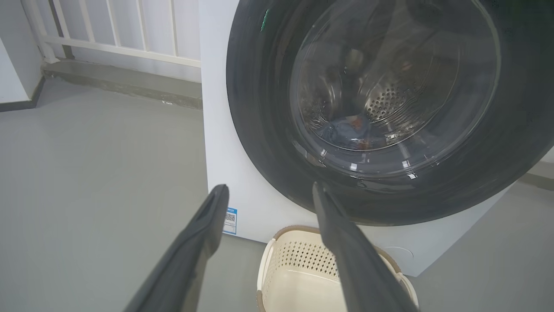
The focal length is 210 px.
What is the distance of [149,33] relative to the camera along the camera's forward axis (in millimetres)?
1013

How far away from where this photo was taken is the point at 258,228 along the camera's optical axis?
1.786ft

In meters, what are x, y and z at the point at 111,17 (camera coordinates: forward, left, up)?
(0.974, 0.793, 0.637)

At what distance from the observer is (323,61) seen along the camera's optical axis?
33.7cm

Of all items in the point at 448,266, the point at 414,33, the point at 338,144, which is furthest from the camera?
the point at 448,266

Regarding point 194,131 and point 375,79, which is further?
point 194,131

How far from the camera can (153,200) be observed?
0.666 meters

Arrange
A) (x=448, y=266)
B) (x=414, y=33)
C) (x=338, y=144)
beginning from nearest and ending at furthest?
(x=414, y=33) < (x=338, y=144) < (x=448, y=266)

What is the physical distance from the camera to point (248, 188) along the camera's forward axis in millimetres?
480

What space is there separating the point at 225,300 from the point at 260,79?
1.561 feet

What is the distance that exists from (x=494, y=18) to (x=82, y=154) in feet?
3.818

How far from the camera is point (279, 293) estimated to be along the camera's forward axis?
0.490 meters

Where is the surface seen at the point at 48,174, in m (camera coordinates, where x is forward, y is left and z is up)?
(0.687, 0.782, -0.084)

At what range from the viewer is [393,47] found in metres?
0.313

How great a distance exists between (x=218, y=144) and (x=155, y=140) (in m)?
0.649

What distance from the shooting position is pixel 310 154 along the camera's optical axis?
0.393 m

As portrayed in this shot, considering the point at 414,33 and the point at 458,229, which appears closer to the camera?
the point at 414,33

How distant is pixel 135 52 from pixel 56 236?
3.053 ft

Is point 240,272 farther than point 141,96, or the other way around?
point 141,96

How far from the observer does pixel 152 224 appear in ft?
1.963

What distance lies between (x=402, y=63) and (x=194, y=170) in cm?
71.9

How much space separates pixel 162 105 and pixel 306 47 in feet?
3.605

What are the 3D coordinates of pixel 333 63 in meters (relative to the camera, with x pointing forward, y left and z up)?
(0.339, -0.092, 0.140)
